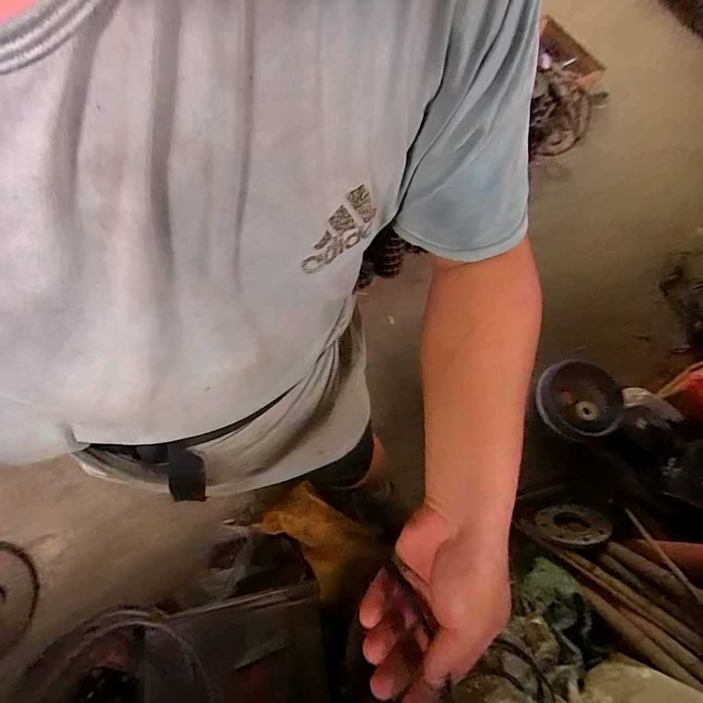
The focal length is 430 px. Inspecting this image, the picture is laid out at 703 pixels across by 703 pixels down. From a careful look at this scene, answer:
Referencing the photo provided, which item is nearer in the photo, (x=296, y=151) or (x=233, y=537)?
(x=296, y=151)

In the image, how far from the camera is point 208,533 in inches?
53.16

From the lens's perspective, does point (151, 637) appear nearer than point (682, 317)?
Yes

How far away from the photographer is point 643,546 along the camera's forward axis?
1.281m

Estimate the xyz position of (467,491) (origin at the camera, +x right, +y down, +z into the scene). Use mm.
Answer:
(90, 109, 333)

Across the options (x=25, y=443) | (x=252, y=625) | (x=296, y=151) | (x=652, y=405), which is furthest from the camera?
(x=652, y=405)

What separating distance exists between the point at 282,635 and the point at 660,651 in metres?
0.917

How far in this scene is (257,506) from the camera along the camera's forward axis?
137.1cm

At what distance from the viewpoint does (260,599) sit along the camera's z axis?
1217 millimetres

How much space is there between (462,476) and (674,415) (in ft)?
4.262

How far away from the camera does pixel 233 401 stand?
355 millimetres

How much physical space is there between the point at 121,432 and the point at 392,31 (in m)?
0.318

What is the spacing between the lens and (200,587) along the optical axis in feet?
4.124

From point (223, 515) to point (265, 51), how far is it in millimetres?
1401

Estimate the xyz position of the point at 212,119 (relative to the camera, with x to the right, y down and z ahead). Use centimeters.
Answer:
(-6.0, -10.0, 18.5)

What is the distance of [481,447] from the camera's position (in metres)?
0.345

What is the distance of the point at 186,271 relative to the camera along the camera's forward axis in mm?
235

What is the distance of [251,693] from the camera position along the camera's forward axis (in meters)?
1.066

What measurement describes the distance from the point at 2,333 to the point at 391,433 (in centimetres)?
131.8

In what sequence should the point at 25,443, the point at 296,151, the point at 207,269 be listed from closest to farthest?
the point at 296,151, the point at 207,269, the point at 25,443

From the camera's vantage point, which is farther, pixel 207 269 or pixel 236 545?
pixel 236 545

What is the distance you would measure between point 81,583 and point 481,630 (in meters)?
1.468

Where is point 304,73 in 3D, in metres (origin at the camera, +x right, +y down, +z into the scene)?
(-0.021, -0.124, 0.192)
